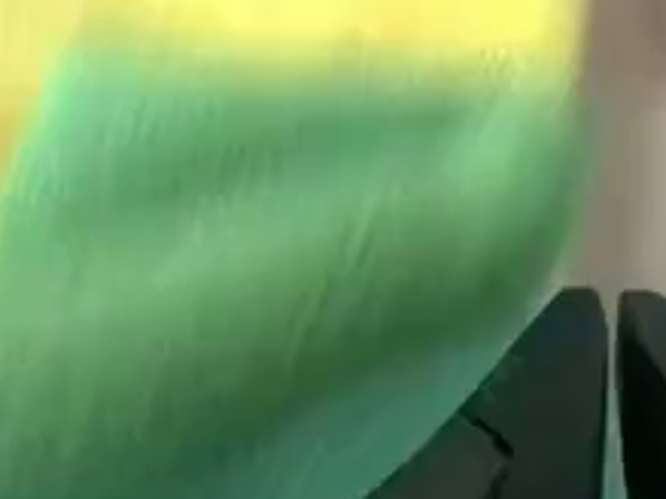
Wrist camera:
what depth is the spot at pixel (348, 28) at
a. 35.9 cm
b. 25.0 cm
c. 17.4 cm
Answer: c
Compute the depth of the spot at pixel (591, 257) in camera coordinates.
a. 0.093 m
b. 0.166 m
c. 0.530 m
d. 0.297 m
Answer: b
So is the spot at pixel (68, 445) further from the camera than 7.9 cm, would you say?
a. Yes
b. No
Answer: a
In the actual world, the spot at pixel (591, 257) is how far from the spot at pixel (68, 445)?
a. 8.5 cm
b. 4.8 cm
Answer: a
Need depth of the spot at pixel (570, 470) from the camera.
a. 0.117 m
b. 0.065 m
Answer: b
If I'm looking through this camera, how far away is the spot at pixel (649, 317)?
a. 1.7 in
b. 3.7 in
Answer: b
